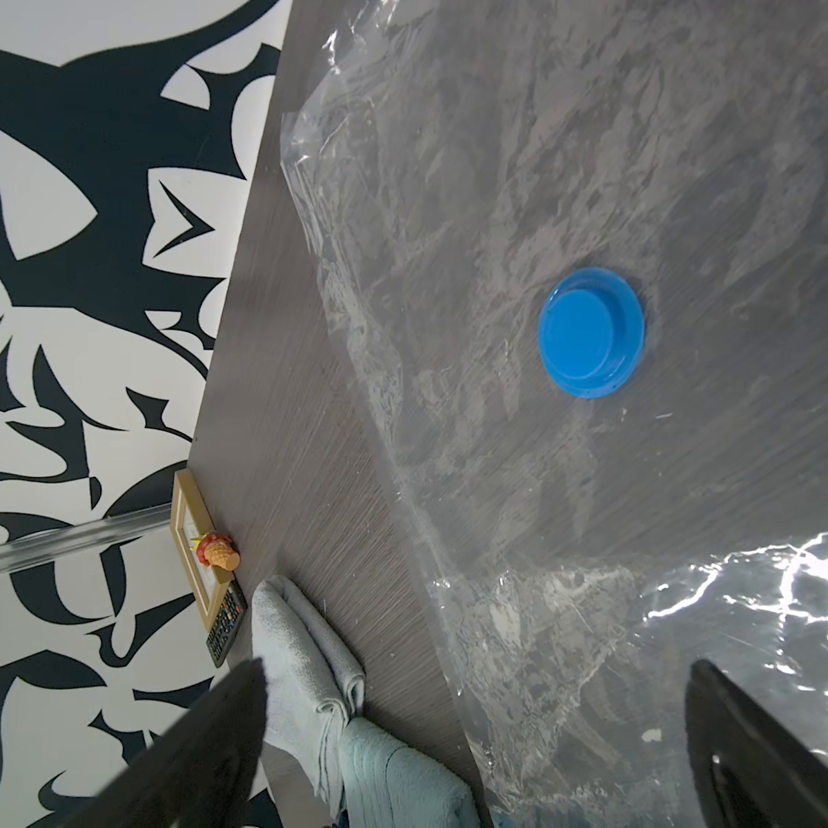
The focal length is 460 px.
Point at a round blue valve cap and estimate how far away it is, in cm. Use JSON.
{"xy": [591, 323], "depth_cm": 19.8}
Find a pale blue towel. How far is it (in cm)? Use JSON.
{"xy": [403, 791], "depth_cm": 35.1}
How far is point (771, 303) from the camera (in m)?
0.163
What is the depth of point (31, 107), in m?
0.351
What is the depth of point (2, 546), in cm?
71.3
